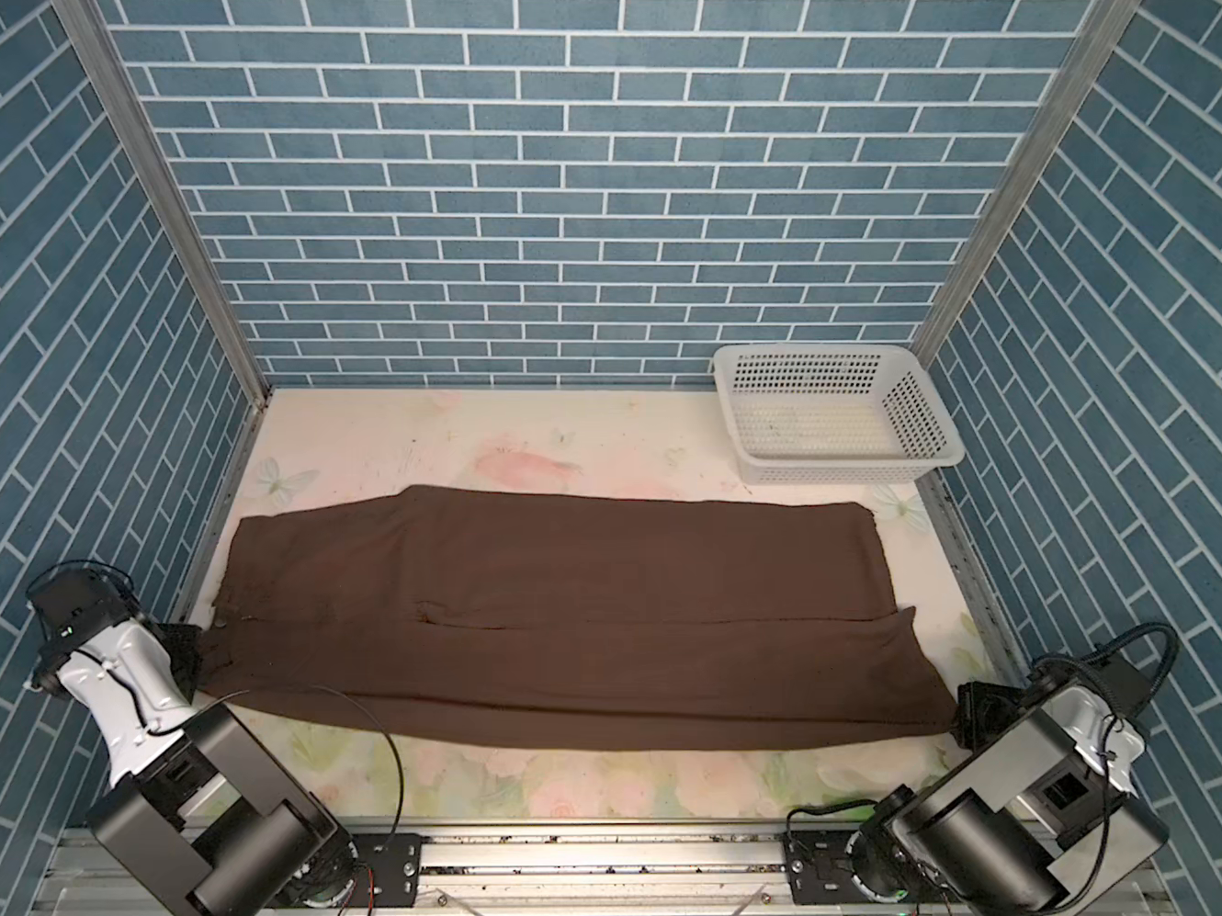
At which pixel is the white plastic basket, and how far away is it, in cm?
(795, 413), 120.0 cm
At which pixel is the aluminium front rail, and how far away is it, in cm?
(62, 873), 75.7 cm
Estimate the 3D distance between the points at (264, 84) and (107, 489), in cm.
55.0
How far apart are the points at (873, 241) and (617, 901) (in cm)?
96.2
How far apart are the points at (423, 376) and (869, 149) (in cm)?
79.9
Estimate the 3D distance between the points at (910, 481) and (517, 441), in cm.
64.6
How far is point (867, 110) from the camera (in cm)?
89.3
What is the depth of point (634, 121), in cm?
89.2
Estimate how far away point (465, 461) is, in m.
1.131
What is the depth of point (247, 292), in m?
1.109
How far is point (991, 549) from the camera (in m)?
1.032
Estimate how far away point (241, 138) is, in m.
0.915
